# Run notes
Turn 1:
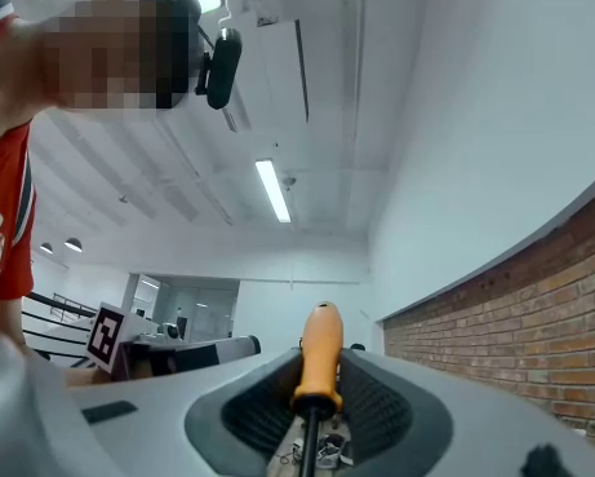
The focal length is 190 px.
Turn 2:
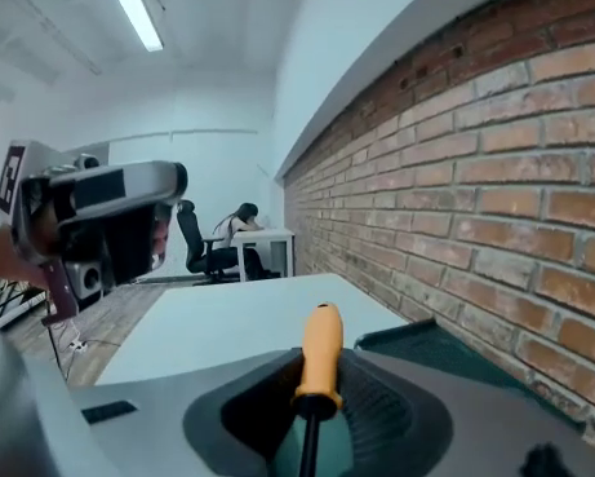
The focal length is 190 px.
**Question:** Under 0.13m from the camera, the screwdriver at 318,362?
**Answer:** Yes.

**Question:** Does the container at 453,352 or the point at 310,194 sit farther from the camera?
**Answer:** The point at 310,194.

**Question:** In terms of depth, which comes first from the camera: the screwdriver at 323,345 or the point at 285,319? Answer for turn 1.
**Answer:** The screwdriver at 323,345.

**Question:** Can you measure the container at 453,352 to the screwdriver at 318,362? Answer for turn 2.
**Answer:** 0.22m.

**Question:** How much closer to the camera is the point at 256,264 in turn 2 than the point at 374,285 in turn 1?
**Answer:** 0.90m.

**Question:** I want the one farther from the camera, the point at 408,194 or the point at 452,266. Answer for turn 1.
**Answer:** The point at 408,194.

